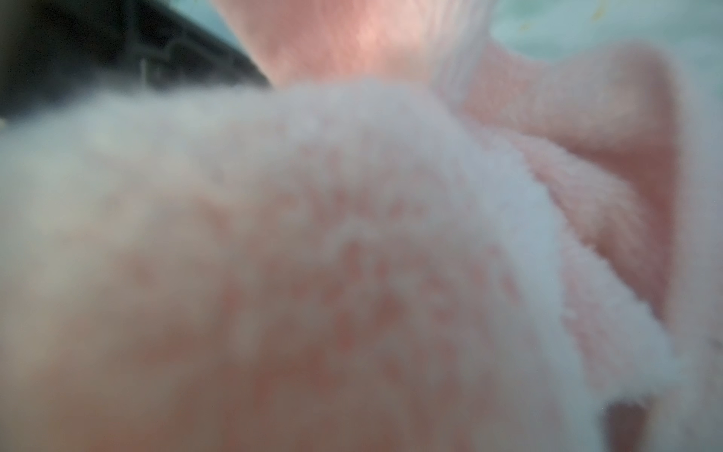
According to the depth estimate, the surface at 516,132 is 3 in from the camera.
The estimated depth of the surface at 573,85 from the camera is 3 in.
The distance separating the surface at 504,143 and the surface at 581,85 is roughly 1 in.
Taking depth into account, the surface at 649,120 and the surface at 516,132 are 1 in apart.
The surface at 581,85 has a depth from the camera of 3 in.
